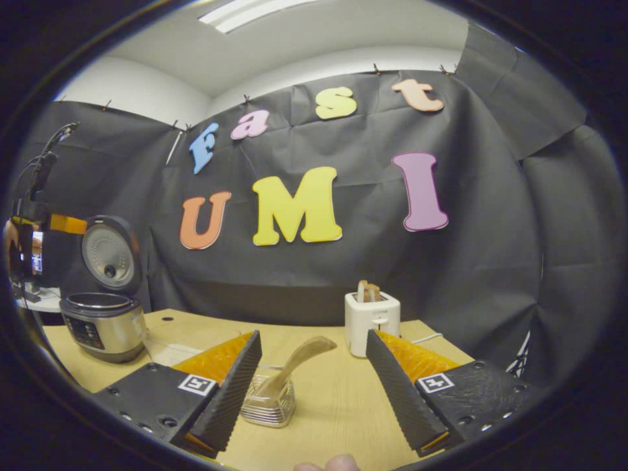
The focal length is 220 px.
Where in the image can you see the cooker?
(103, 324)

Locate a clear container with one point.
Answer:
(174, 348)

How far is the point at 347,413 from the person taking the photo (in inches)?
8.82

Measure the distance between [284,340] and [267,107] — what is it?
129.2 centimetres

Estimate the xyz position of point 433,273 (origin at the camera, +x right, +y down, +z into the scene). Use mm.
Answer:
(387, 128, 608)

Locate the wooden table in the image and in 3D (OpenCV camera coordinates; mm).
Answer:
(338, 405), at (45, 325, 251)

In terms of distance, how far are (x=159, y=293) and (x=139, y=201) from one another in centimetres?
67.9

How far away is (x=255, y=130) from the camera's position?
98.8cm

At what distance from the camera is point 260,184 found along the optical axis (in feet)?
2.834

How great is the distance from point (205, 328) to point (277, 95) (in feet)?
4.600

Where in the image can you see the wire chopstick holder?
(268,407)

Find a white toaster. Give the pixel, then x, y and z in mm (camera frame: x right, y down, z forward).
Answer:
(372,314), at (133, 197, 440)

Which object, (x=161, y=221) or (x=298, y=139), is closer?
(x=298, y=139)

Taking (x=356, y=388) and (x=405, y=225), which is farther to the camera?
(x=405, y=225)

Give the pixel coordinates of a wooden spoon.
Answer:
(299, 358)

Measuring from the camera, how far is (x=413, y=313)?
633mm

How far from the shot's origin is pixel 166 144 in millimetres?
1209

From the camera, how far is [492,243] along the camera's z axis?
519mm

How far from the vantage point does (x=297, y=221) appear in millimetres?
770

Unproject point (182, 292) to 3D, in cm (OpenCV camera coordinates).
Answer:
(-66.7, 30.7, 90.0)

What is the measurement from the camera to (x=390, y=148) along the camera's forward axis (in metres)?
0.685

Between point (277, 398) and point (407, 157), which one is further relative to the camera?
point (407, 157)

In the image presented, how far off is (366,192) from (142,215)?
1311mm
